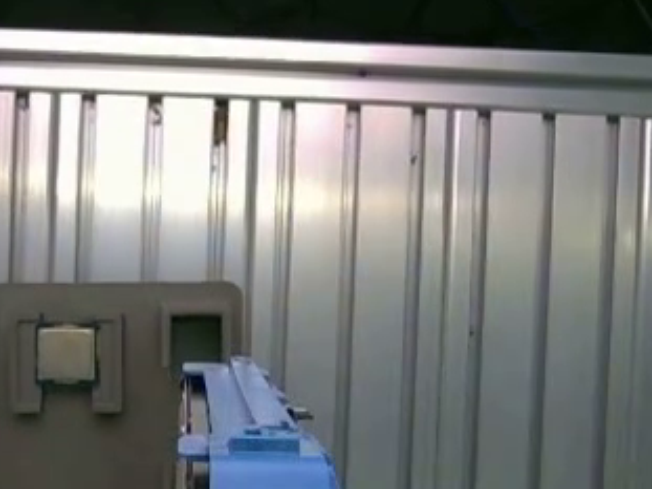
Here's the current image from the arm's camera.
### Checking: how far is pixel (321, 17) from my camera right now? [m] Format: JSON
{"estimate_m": 1.371}

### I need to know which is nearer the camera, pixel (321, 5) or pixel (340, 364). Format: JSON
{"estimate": "pixel (340, 364)"}

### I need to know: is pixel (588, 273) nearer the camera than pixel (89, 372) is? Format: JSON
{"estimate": false}

